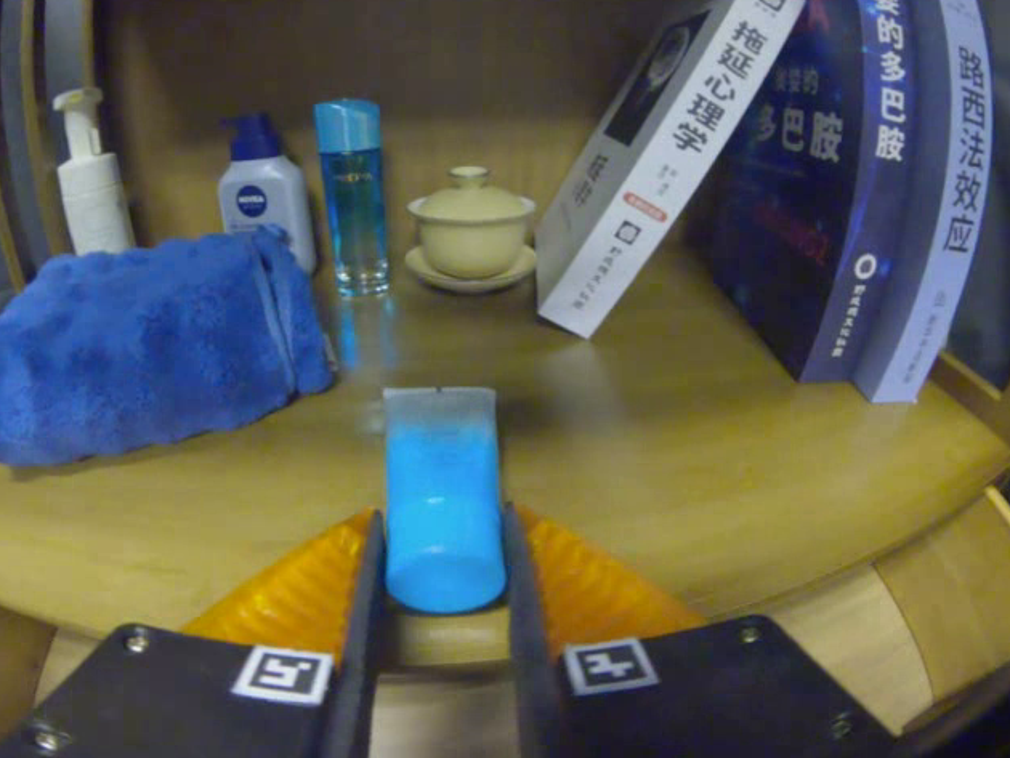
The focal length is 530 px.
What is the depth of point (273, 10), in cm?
31.8
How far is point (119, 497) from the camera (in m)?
0.166
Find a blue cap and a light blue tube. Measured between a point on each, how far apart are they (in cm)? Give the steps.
Blue cap: at (255, 140), depth ≈ 32.3 cm
Light blue tube: at (441, 497), depth ≈ 13.3 cm
Offset across the image ≈ 23.3 cm
Depth offset = 32.3 − 13.3 = 19.0 cm
Distance = √(offset across the image² + depth offset²) = √(23.3² + 19.0²) = 30.1 cm
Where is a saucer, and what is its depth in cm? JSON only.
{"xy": [473, 287], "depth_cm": 32.6}
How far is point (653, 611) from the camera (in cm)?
8.0
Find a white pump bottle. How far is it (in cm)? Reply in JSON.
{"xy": [90, 177], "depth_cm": 28.0}
